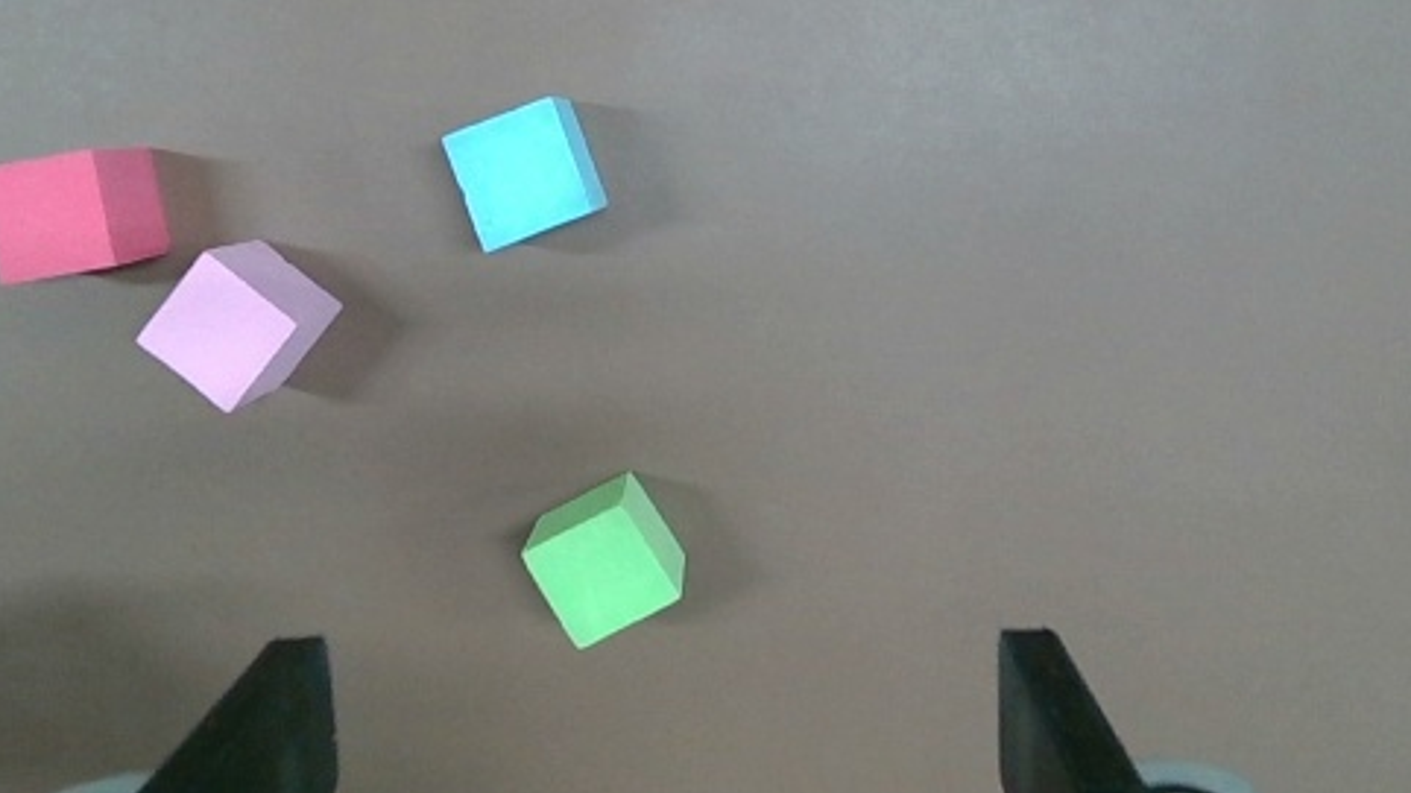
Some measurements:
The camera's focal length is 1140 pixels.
From where this photo was taken, how far away is the pink block near <247, 317>?
Answer: 55.9 centimetres
The pink block near <247, 317>: how wide?
Answer: 6.9 centimetres
